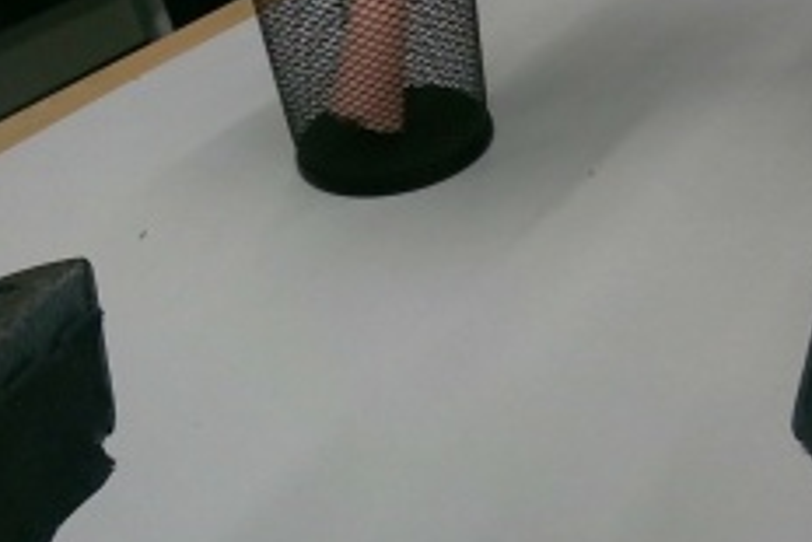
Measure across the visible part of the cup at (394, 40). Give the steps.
Physical size ≈ 7.5 cm
Edges: (269, 55), (477, 31)
Size in pixels = √((477 − 269)² + (55 − 31)²) = 209 px
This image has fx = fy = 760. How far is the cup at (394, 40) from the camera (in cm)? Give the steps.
Depth = focal length × physical size / size in pixels = 760 × 7.5 / 209 = 27.3 cm
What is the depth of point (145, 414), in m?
0.223
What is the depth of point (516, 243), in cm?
25.5
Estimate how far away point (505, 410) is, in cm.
20.1
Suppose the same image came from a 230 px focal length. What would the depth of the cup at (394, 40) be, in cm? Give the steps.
Depth = focal length × physical size / size in pixels = 230 × 7.5 / 209 = 8.3 cm
